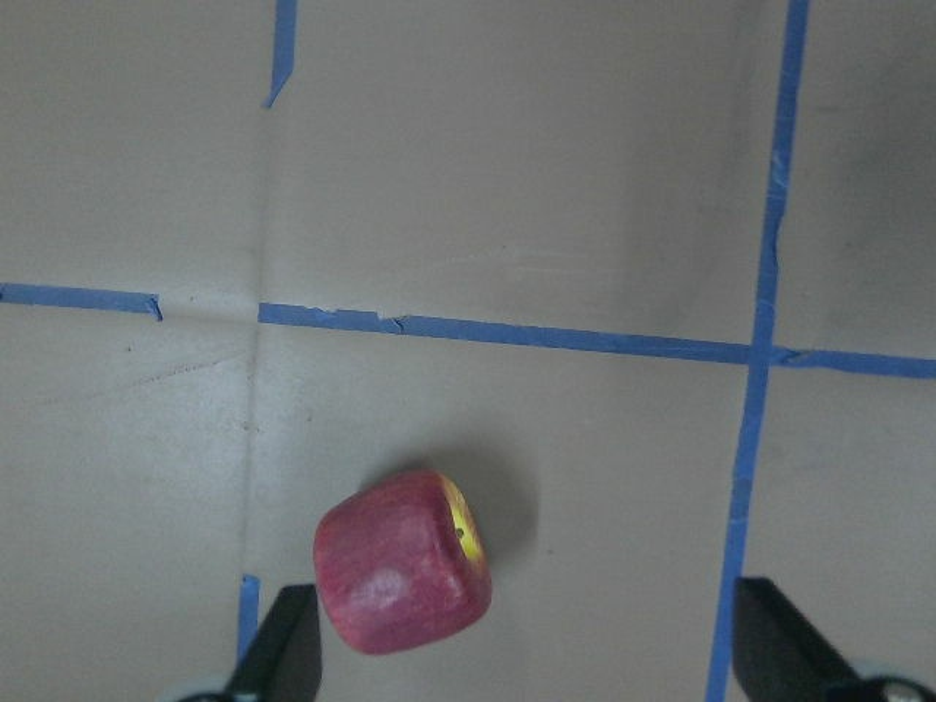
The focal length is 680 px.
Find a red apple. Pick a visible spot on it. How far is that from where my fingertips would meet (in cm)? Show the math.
Where the fingertips would meet: at (521, 595), depth ≈ 16.0 cm
Red apple: at (398, 555), depth ≈ 28.3 cm
Ahead = object depth − fingertip depth = 28.3 − 16.0 = 12.3 cm
Right of the fingertips ≈ -4.2 cm
Down from the fingertips ≈ 2.7 cm
Straight-line distance = √(ahead² + right² + down²) = √(12.3² + (-4.2)² + 2.7²) = 13.3 cm
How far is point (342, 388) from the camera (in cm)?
34.1
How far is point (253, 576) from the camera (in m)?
0.35
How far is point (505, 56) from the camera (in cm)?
32.2
